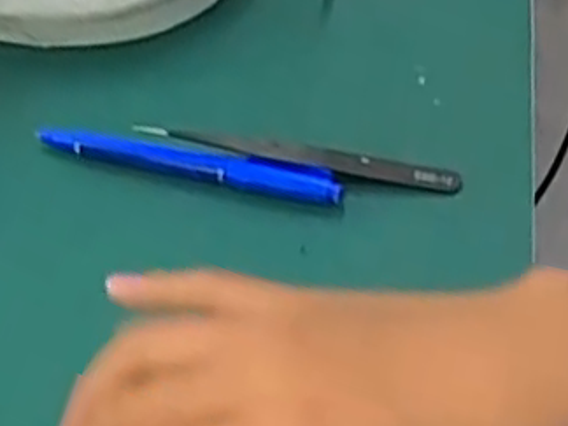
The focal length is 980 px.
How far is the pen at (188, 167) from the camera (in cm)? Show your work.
Opposite edges: (39, 132), (341, 194)
Real span across the view: about 12.6 cm
Span in pixels = sqrt((341 - 39)^2 + (194 - 132)^2) = 308 px
Distance = focal length * real span / span in pixels = 980 * 12.6 / 308 = 40.1 cm
